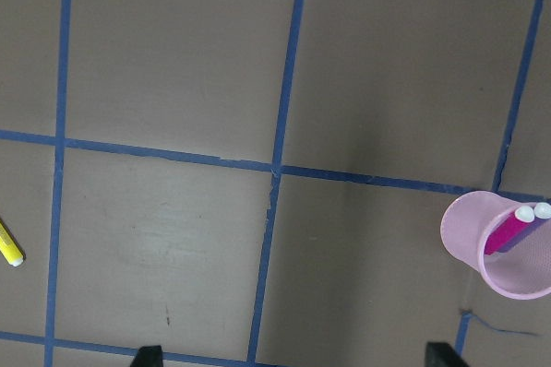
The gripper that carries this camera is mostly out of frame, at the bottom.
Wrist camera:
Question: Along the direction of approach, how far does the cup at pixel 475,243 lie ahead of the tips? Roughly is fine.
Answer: 23 cm.

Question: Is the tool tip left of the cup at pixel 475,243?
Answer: Yes.

